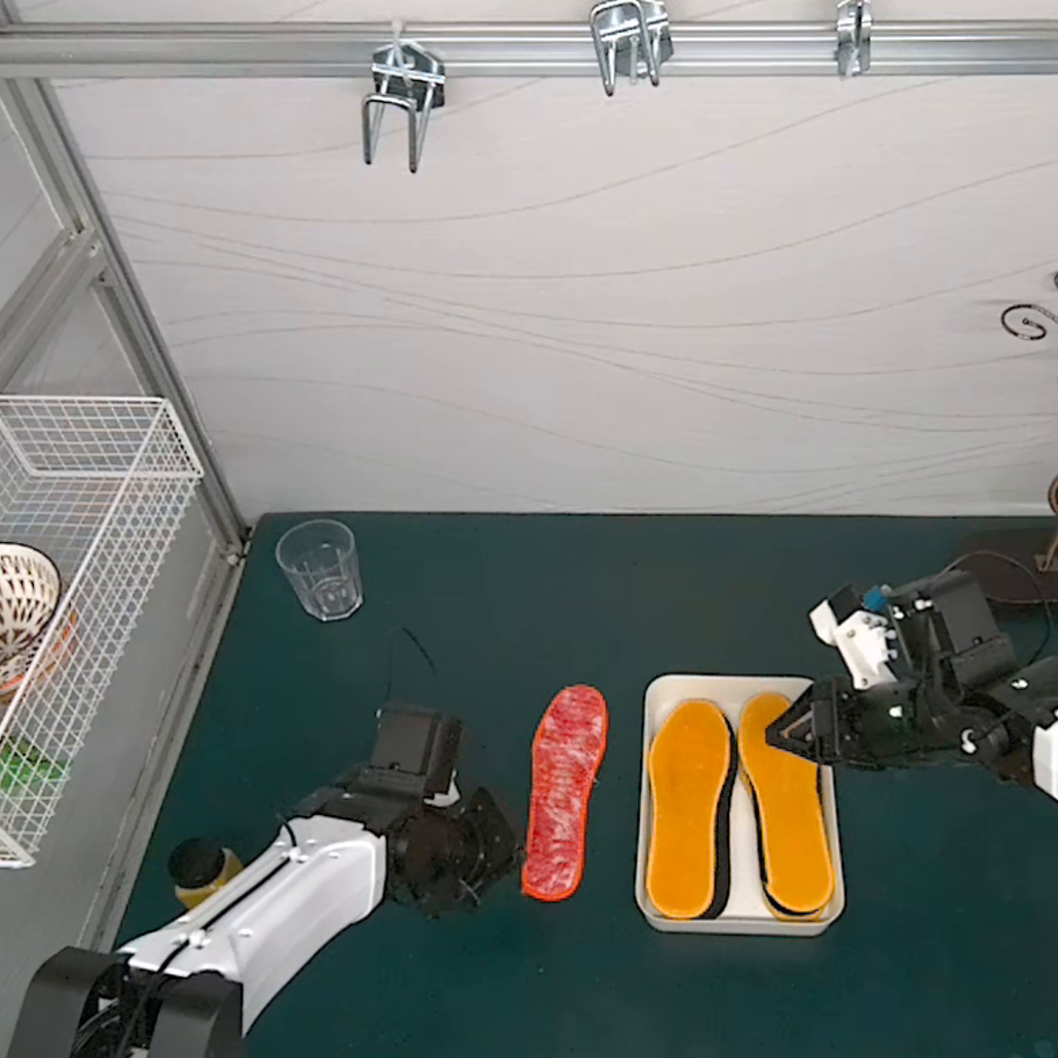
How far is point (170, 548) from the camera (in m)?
0.784
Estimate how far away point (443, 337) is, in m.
1.071
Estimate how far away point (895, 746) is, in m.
0.751
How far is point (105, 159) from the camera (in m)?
0.913
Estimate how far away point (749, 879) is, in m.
0.930
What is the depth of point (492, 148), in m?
0.904
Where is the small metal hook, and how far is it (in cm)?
(853, 57), 80.0 cm
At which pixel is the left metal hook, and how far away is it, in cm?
(408, 74), 80.3 cm
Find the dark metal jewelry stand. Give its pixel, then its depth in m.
(1046, 568), 1.181 m
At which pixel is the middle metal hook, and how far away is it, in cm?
(633, 38), 78.6 cm
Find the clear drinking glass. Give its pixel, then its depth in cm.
(319, 558), 114.9 cm
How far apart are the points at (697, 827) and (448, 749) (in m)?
0.295
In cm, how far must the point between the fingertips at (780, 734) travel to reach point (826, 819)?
13.9
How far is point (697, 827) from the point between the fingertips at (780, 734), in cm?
15.5
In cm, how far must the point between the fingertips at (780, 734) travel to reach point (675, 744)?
17.8
